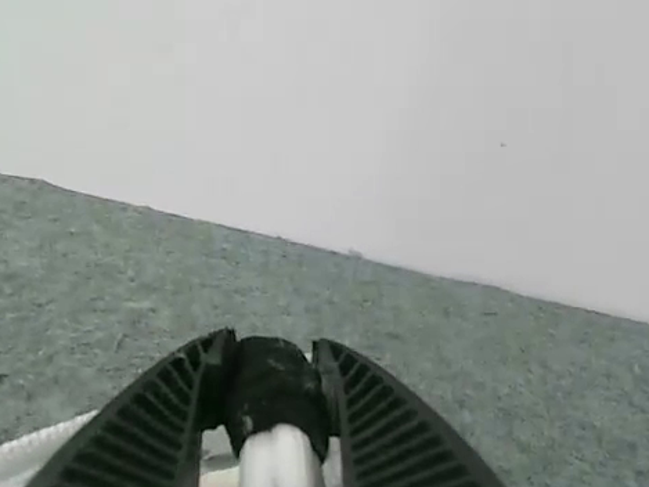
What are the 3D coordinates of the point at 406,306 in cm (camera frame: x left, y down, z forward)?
(-7.3, 5.6, 56.0)

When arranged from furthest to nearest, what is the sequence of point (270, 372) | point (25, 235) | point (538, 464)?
1. point (25, 235)
2. point (538, 464)
3. point (270, 372)

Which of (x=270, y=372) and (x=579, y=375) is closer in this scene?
(x=270, y=372)

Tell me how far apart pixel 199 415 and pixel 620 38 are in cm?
50.4

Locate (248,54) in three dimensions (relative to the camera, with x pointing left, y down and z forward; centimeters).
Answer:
(6.7, -16.5, 54.0)

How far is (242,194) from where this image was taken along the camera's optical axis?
2.002 ft

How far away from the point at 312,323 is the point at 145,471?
427 mm

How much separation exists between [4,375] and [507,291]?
44.0cm

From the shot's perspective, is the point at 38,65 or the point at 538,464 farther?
the point at 38,65

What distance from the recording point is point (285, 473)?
10.0 centimetres

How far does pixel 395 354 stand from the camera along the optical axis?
1.644 ft

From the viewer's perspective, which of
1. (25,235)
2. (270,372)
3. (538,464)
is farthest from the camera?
(25,235)

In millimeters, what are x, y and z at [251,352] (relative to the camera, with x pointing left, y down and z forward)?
(14, 21, 120)

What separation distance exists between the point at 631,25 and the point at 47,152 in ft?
1.771

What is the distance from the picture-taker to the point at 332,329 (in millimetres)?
512

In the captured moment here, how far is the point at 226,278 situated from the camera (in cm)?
54.5

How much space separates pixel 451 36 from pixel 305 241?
0.786 ft

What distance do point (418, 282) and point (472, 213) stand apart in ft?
0.273

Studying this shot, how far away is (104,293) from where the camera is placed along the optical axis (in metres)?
0.499

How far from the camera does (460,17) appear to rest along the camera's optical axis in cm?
50.2

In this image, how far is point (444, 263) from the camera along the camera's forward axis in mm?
619

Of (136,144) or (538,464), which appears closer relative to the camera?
(538,464)

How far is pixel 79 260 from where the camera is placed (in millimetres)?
530
